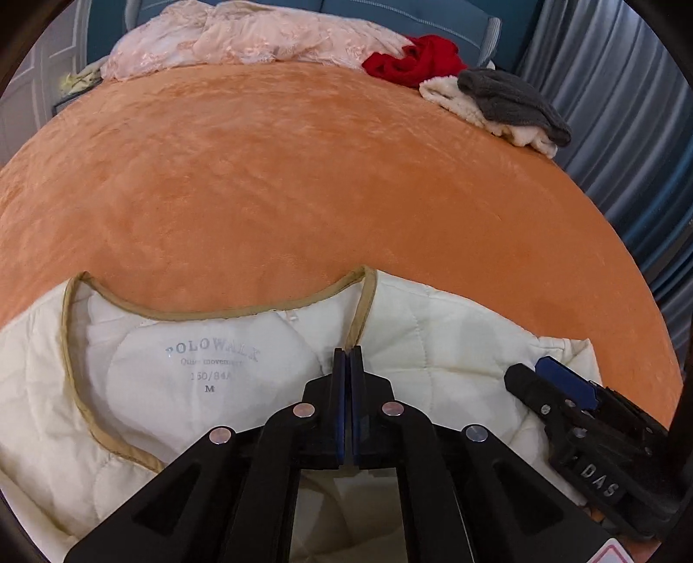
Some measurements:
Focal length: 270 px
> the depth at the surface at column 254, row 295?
The surface at column 254, row 295 sits about 13.3 centimeters away.
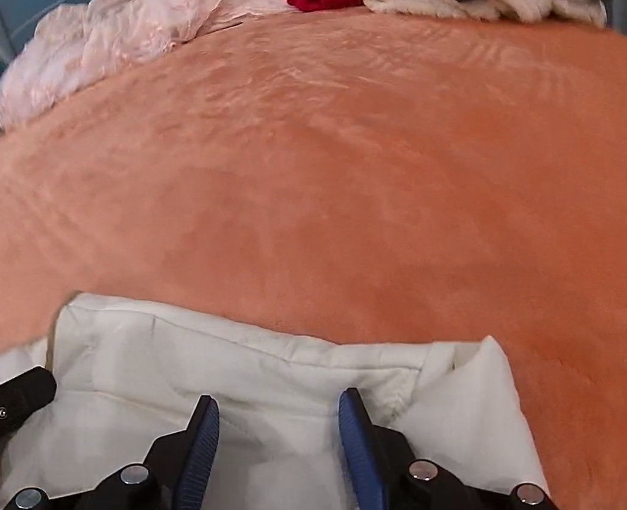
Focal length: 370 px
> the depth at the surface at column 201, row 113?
The surface at column 201, row 113 sits about 33.7 centimeters away.
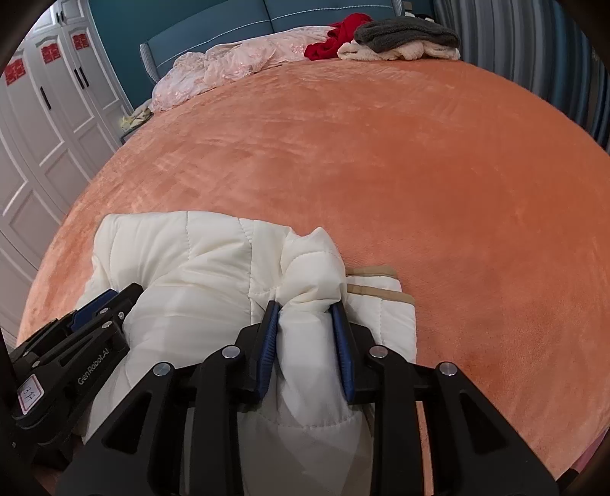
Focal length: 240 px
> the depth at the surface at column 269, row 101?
The surface at column 269, row 101 sits about 46.9 centimeters away.
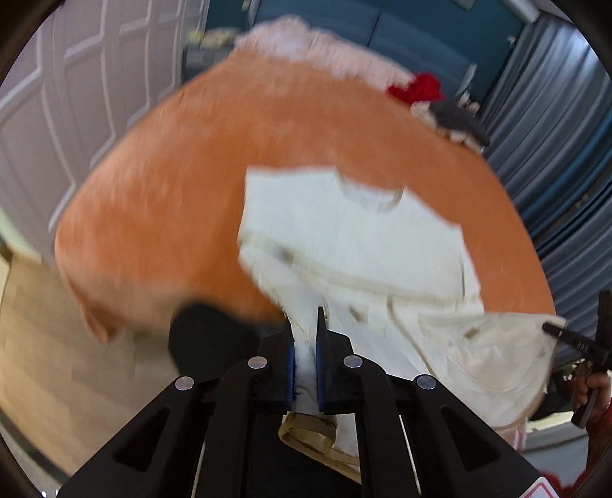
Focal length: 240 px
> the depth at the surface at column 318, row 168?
The surface at column 318, row 168 sits about 55.3 centimeters away.
